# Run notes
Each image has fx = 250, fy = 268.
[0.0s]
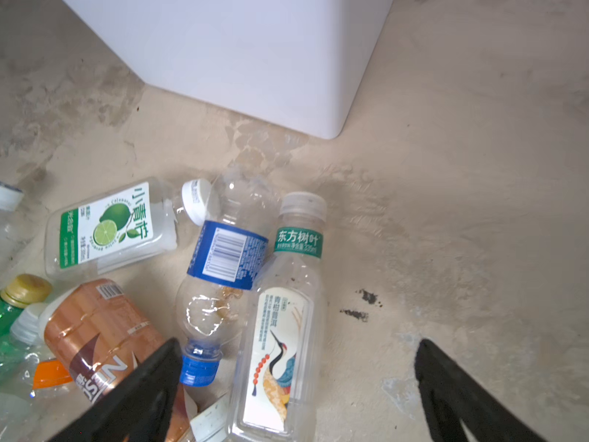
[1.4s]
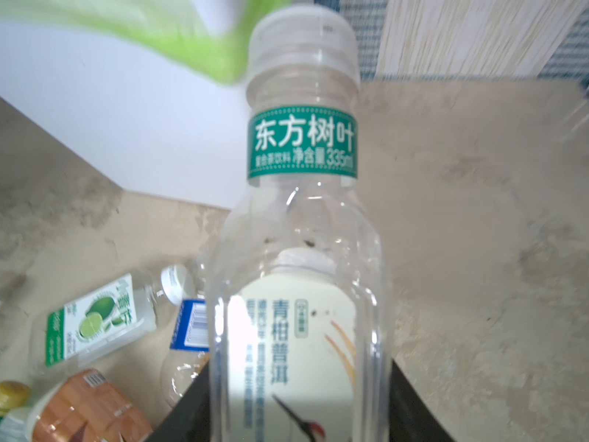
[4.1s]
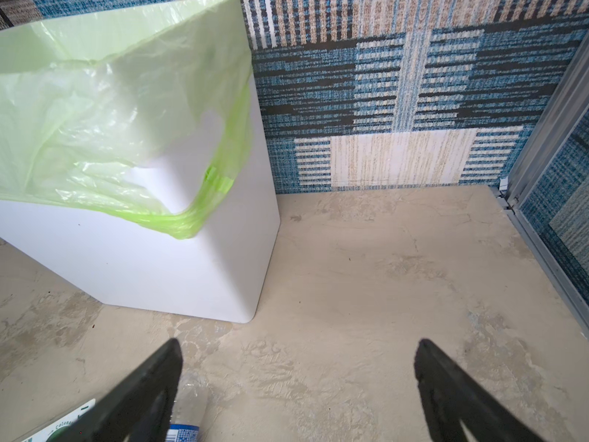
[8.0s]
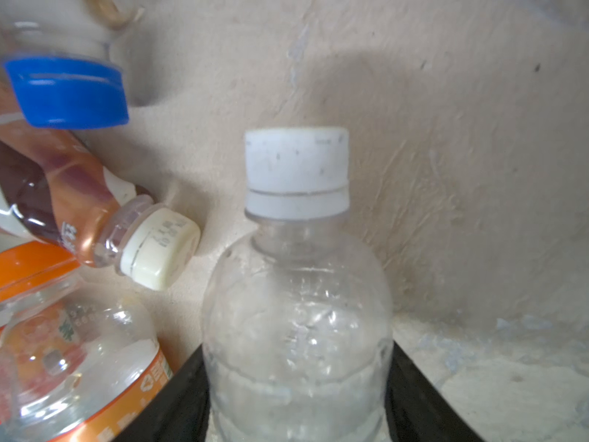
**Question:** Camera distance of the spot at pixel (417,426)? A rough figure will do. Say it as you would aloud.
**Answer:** Three inches

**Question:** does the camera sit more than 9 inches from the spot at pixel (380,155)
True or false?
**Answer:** False

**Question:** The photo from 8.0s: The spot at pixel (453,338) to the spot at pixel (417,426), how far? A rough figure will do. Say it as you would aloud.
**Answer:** Two inches

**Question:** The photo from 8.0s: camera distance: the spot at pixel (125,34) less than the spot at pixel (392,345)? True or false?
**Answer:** False

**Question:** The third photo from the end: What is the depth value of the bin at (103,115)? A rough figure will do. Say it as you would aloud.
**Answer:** Nine inches

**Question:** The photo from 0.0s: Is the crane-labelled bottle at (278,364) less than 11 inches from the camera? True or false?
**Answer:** True

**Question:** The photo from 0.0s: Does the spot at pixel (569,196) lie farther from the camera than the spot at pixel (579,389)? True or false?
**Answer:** True

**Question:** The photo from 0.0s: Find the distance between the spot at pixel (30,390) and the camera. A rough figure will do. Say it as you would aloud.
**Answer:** Ten inches

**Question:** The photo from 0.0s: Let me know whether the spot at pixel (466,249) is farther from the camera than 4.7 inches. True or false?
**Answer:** True

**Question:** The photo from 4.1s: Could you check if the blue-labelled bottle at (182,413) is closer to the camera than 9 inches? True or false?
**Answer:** False

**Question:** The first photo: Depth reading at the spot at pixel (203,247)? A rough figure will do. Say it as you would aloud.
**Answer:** Eight inches

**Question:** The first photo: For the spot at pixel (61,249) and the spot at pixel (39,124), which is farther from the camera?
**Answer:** The spot at pixel (39,124)

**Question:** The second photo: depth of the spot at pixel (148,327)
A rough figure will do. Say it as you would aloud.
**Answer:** Eleven inches

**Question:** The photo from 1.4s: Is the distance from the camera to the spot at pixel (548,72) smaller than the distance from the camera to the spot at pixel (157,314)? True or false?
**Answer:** False

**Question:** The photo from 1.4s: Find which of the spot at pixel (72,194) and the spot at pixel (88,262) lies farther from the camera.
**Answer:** The spot at pixel (72,194)

